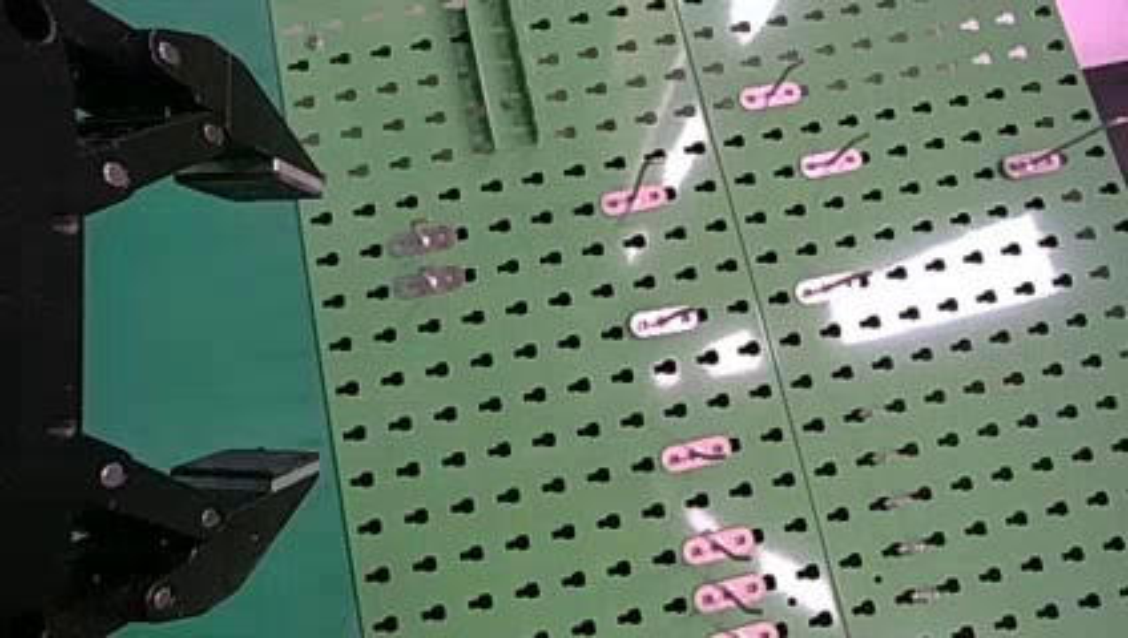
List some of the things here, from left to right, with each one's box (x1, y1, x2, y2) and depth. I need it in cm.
1. green metal pegboard: [274, 0, 1128, 638]; 69.2 cm
2. grey hook plate: [394, 266, 466, 300]; 68.5 cm
3. pink hook plate: [601, 186, 668, 218]; 71.7 cm
4. pink hook plate: [662, 436, 732, 473]; 66.7 cm
5. pink hook plate: [684, 526, 756, 566]; 65.3 cm
6. pink hook plate: [694, 574, 769, 614]; 64.5 cm
7. pink hook plate: [740, 82, 806, 112]; 74.6 cm

